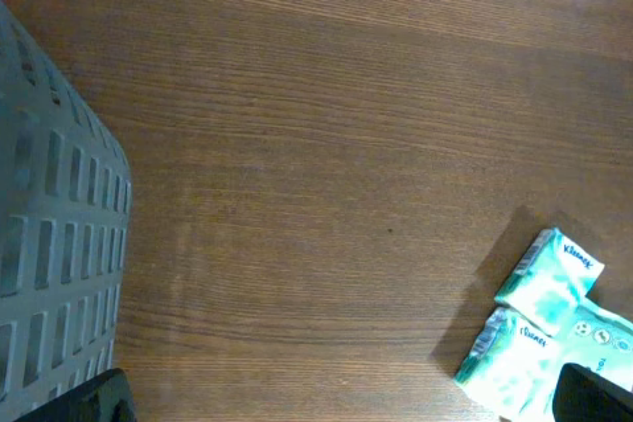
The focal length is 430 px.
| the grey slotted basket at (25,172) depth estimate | 148 mm |
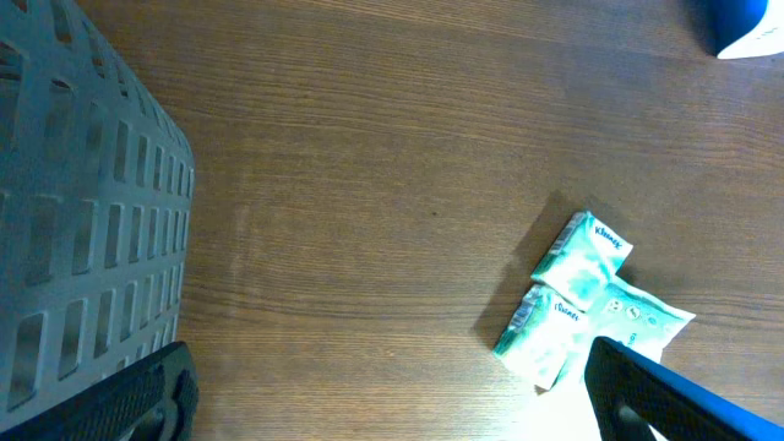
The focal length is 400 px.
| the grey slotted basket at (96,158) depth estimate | 148 mm |
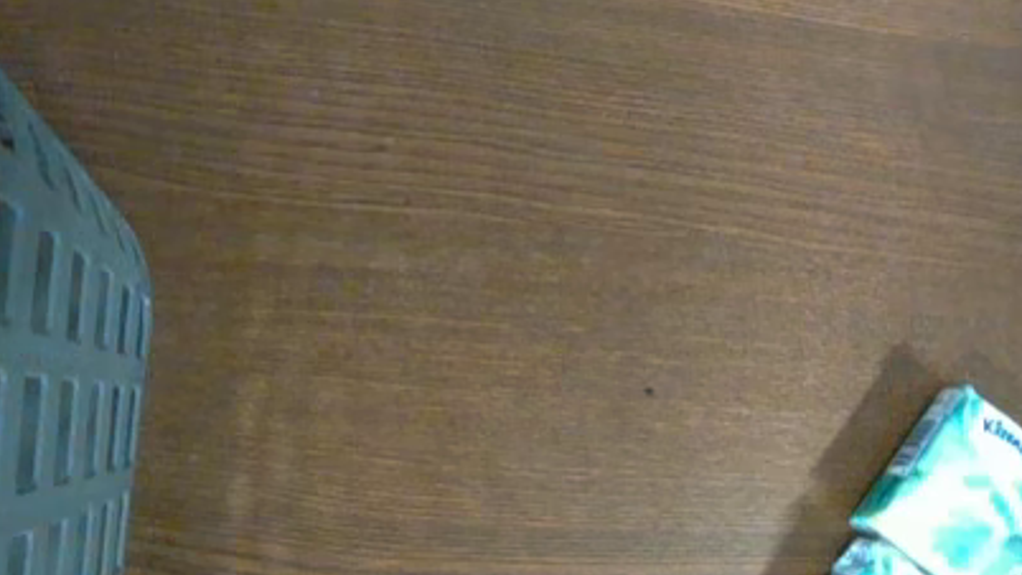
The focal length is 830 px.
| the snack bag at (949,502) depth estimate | 344 mm |
